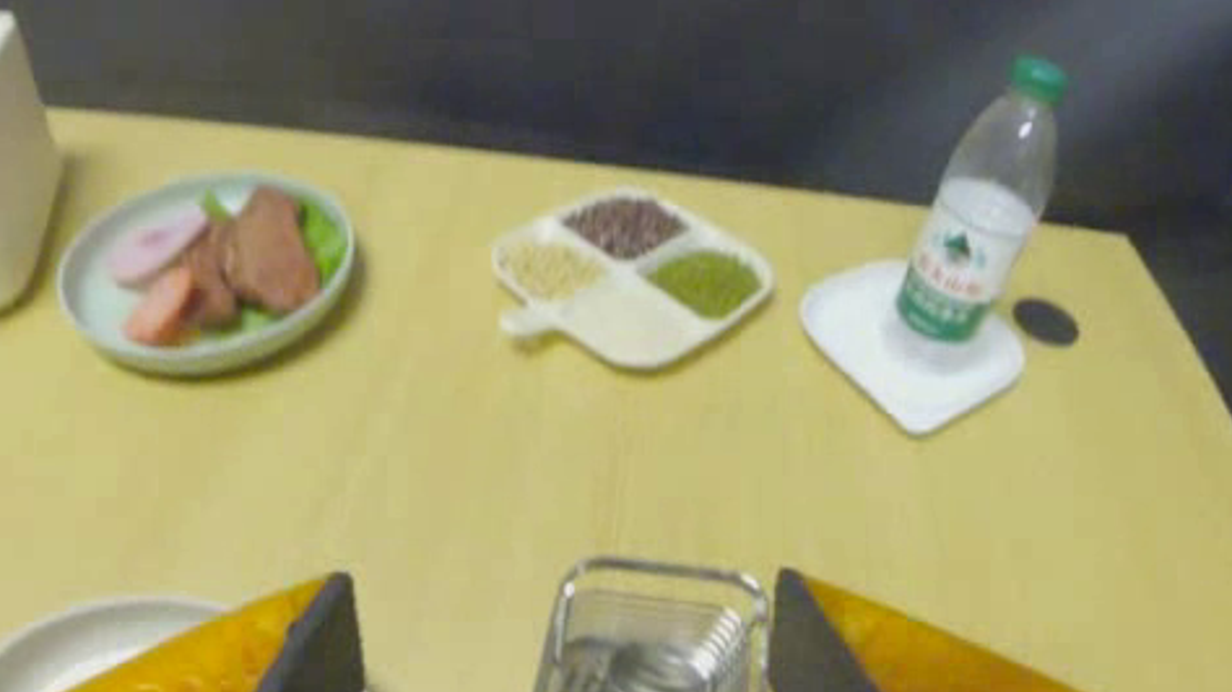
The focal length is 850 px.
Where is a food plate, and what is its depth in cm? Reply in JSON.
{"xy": [614, 313], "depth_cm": 51.2}
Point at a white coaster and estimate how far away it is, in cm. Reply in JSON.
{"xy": [926, 391], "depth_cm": 46.3}
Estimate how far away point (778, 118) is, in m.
0.69
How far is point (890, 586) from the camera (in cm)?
36.4
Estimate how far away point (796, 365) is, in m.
0.49
